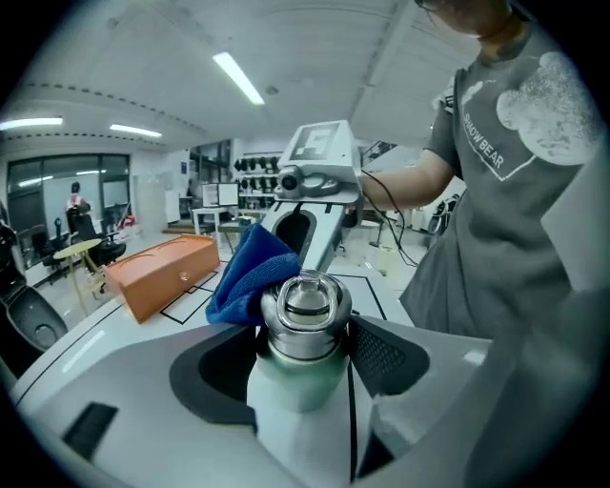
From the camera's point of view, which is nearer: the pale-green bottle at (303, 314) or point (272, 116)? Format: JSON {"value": "pale-green bottle at (303, 314)"}
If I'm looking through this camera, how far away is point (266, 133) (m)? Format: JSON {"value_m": 3.26}
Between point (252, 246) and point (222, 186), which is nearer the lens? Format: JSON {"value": "point (252, 246)"}
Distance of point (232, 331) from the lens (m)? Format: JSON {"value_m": 0.06}
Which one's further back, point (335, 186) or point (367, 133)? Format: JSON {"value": "point (367, 133)"}
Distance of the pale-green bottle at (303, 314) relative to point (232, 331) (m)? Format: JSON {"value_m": 0.04}
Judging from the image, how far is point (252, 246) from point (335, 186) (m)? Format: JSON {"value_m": 0.10}
